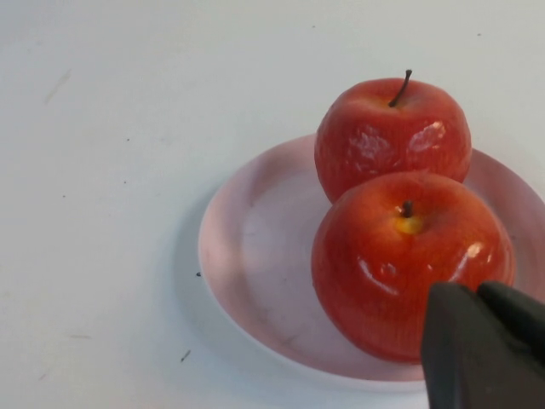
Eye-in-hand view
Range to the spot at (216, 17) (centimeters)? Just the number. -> 56
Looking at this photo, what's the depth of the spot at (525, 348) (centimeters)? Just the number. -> 8
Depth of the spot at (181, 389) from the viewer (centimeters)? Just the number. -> 24
